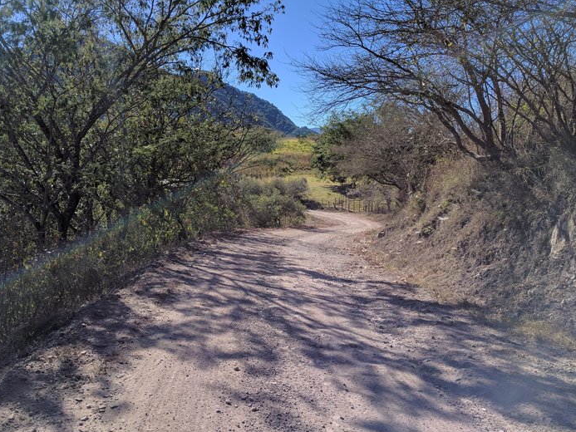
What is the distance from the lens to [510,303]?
6101mm

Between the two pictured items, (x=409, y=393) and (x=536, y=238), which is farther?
(x=536, y=238)

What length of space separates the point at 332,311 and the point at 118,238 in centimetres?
451

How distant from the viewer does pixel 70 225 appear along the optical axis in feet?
25.5

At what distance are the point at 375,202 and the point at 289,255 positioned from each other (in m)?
28.9

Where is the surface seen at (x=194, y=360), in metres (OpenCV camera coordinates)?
(-0.95, 1.47, 4.45)

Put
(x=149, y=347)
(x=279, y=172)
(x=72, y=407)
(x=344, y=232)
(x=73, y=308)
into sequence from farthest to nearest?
1. (x=279, y=172)
2. (x=344, y=232)
3. (x=73, y=308)
4. (x=149, y=347)
5. (x=72, y=407)

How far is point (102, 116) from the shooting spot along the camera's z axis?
8125mm

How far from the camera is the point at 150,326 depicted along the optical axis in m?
5.40

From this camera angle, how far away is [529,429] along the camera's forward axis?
335 centimetres

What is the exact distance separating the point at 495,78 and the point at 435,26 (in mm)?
1356

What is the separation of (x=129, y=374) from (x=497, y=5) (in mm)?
6400

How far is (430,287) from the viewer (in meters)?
7.66

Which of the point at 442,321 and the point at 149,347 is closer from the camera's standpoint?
the point at 149,347

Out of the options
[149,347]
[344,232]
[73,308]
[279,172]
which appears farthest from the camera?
[279,172]

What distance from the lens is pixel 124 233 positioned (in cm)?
873

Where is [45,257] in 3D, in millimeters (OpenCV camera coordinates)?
(-3434, 582, 6081)

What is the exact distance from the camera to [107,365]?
4227mm

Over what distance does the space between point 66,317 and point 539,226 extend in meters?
6.91

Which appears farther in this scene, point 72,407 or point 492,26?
point 492,26

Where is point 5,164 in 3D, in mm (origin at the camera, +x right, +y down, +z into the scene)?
(-4418, -798, 6676)

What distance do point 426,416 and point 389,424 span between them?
0.35 meters

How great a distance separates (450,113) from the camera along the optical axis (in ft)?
31.6
